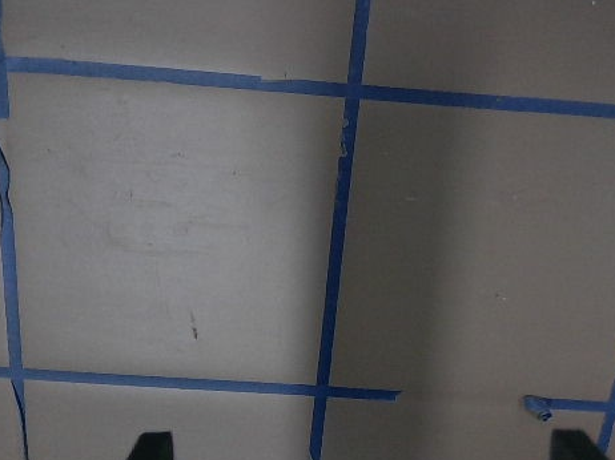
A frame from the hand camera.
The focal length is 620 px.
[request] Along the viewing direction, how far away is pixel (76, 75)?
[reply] approximately 41.6 centimetres
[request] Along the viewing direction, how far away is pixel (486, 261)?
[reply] approximately 46.4 centimetres
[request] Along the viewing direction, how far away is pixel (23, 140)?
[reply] approximately 42.8 centimetres
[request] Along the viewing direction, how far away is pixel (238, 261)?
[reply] approximately 46.0 centimetres
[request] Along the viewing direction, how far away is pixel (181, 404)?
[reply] approximately 49.6 centimetres
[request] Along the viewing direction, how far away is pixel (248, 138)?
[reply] approximately 43.2 centimetres
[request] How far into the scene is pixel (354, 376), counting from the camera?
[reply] approximately 49.3 centimetres
